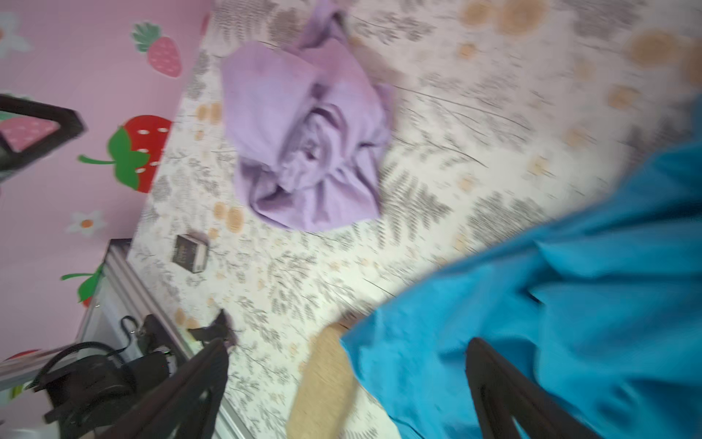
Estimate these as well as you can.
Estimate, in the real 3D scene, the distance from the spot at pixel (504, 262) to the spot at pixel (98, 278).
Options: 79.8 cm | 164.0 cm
79.8 cm
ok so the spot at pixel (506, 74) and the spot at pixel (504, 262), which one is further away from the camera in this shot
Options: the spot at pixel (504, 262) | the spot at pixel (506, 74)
the spot at pixel (506, 74)
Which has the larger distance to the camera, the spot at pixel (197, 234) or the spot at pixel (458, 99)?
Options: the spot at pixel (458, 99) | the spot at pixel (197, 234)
the spot at pixel (197, 234)
